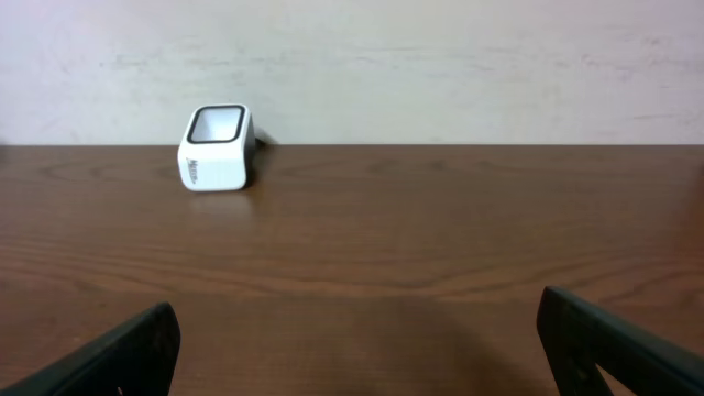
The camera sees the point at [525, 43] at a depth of 50 centimeters.
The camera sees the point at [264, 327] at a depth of 29 centimeters.
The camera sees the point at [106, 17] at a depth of 53 centimeters.
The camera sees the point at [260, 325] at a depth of 30 centimeters.
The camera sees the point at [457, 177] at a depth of 50 centimeters.
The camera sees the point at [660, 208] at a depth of 43 centimeters.
